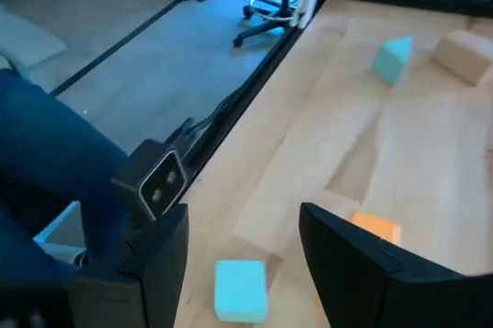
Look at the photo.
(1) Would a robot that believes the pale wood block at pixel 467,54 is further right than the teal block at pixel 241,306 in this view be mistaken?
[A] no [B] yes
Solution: A
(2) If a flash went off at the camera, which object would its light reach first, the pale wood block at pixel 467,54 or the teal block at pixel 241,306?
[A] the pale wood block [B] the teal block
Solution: B
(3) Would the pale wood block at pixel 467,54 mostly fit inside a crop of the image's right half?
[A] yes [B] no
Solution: A
